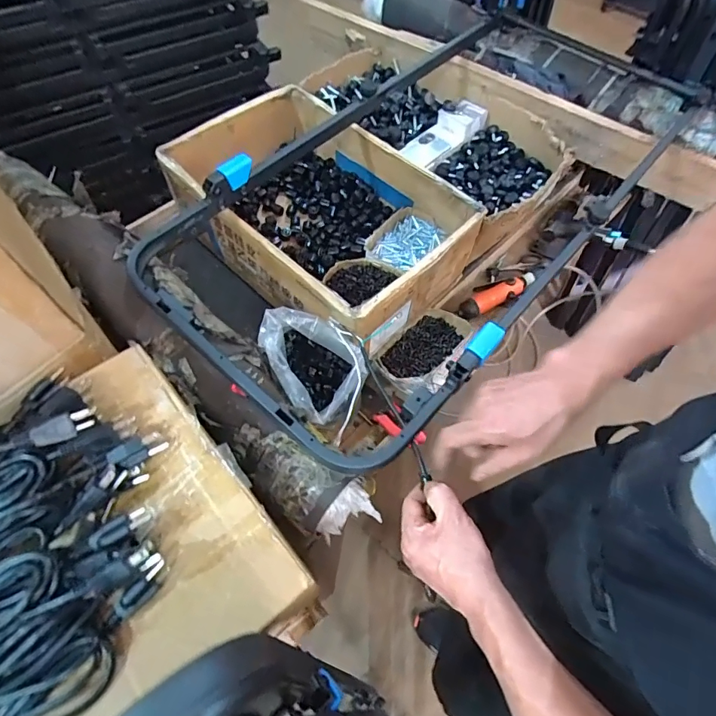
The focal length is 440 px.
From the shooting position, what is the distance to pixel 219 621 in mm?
404

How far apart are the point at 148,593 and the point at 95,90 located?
1.500m

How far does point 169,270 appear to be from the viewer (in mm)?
695

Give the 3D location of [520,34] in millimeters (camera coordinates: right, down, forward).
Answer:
(383, -762, 1044)

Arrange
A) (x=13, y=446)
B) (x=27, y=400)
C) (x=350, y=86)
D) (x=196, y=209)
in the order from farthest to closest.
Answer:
1. (x=350, y=86)
2. (x=196, y=209)
3. (x=27, y=400)
4. (x=13, y=446)

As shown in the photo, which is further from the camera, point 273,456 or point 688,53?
point 688,53

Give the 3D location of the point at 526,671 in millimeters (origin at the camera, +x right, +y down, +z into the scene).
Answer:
(137, 256, 362)

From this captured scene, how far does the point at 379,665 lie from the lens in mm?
1170

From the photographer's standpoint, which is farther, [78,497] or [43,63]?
[43,63]

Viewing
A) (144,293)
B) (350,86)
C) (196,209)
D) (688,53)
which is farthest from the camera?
(350,86)

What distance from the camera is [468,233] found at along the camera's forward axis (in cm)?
78.3

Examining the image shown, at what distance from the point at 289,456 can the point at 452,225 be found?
1.880 ft

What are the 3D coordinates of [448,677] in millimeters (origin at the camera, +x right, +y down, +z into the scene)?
(180, 638, 886)

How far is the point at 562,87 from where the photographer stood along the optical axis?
1.038 m

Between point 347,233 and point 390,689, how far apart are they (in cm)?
114.2

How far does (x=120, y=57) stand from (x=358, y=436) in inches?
53.21

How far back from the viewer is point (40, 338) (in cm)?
46.4

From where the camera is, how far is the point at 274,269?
73.9 cm

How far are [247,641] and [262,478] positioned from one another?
0.232 m

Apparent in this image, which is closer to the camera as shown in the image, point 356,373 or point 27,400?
point 27,400

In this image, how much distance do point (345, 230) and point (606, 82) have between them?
69.5 cm

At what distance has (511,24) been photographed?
3.432 feet

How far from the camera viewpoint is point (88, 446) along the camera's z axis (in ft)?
1.425
